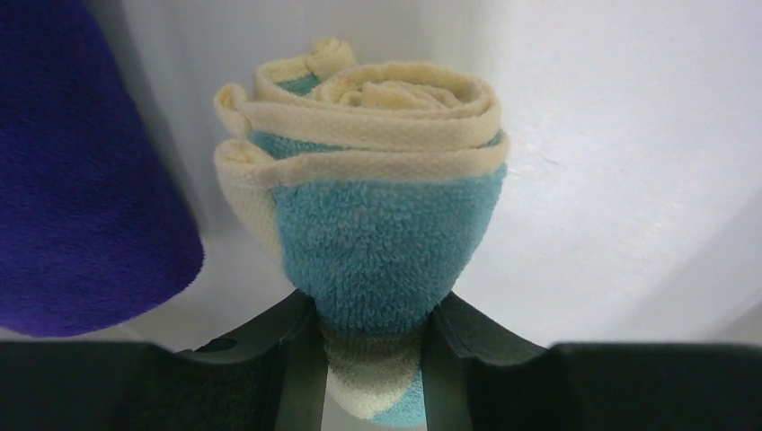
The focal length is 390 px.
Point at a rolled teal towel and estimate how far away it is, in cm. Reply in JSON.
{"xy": [382, 233], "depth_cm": 8.6}
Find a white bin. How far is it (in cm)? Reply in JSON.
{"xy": [611, 180], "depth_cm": 13.4}
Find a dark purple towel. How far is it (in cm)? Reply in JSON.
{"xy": [81, 171], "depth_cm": 11.3}
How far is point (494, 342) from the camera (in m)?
0.073
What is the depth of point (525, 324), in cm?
18.2
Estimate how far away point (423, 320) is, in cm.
10.4
